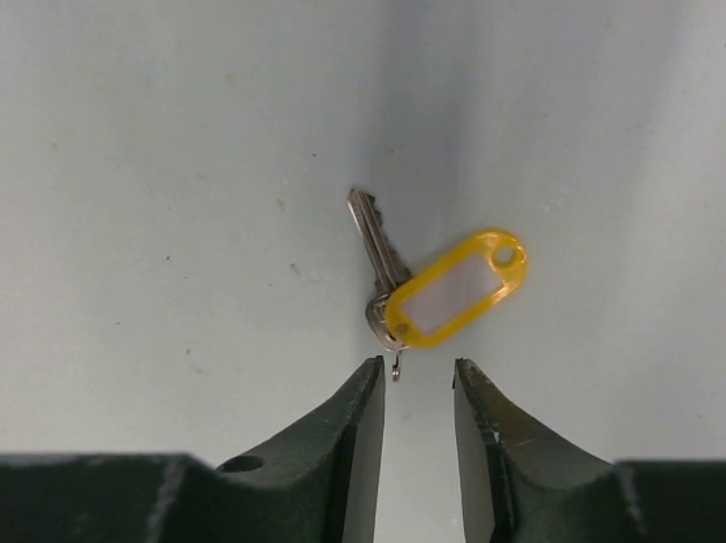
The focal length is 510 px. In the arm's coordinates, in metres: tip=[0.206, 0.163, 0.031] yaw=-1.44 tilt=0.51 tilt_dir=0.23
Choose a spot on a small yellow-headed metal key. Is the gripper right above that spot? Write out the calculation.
Small yellow-headed metal key: at (473, 278)
Going straight down, the gripper lands at: (423, 337)
Error right in the picture ≈ 0.016 m
Error up in the picture ≈ 0.020 m
Picture right, in the arm's axes = (cos(yaw), sin(yaw)) = (cos(-1.44), sin(-1.44)) = (0.130, -0.991)
Picture up, in the arm's axes = (-sin(yaw), cos(yaw)) = (0.991, 0.130)
Move = error right * picture right + error up * picture up = 0.016 * (0.130, -0.991) + 0.020 * (0.991, 0.130) = (0.022, -0.013) m
Target = tip + move = (0.206, 0.163) + (0.022, -0.013) = (0.228, 0.150) m
Distance to move = sqrt(0.022^2 + (-0.013)^2) = 0.026 m
Lined up (within 0.02 m)? 0.026 >= 0.02, so no
